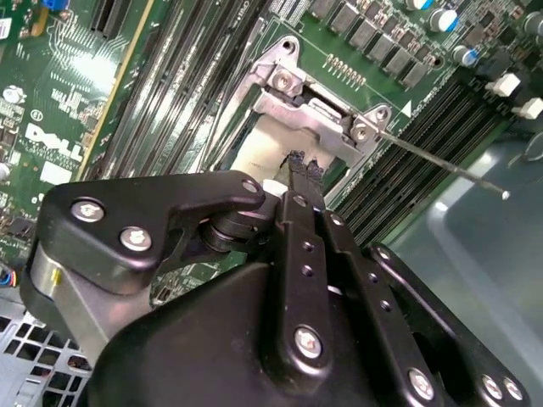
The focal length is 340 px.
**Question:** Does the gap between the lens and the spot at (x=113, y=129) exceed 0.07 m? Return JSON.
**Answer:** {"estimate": true}

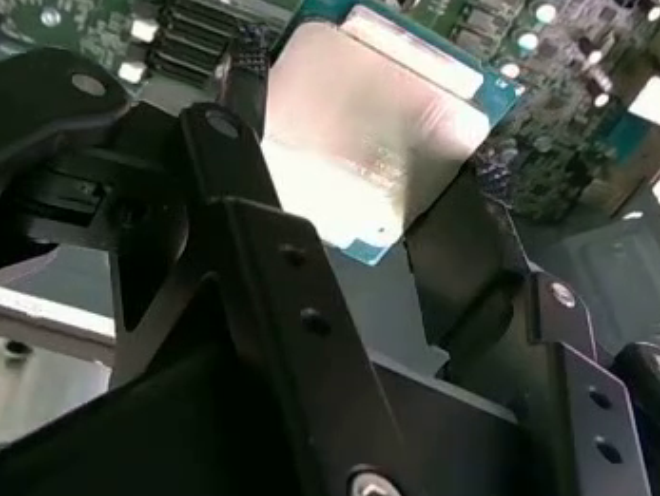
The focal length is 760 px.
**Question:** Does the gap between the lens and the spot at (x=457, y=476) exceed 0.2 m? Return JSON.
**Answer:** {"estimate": false}

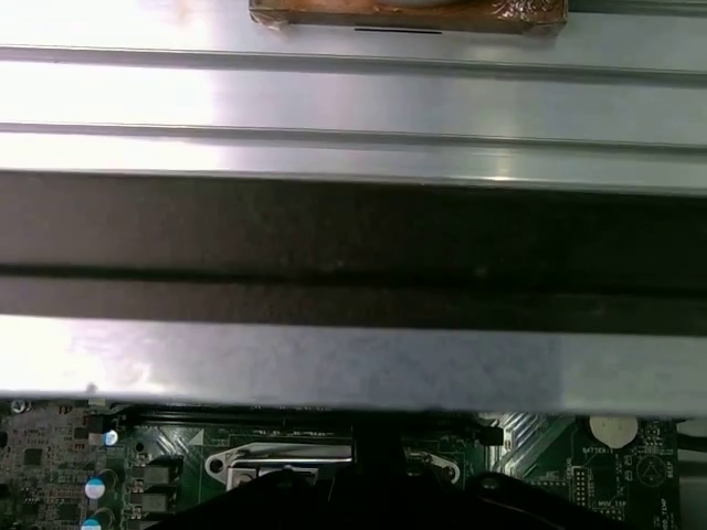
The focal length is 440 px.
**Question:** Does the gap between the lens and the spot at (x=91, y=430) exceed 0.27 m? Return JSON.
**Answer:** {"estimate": false}

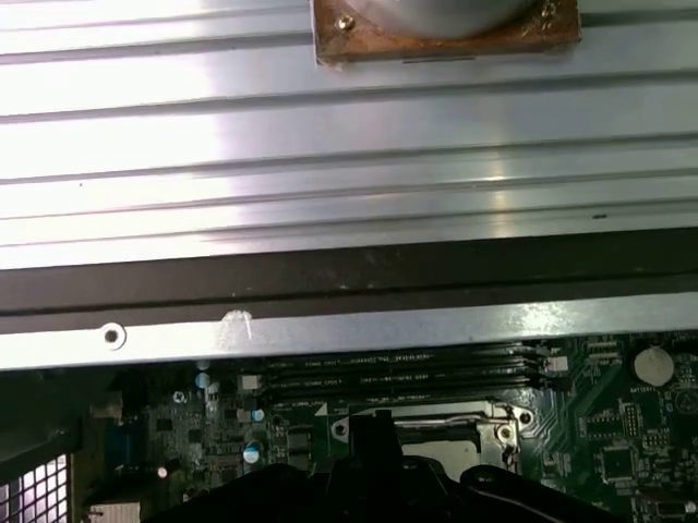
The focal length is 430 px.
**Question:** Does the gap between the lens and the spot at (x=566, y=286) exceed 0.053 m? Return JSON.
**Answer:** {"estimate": true}

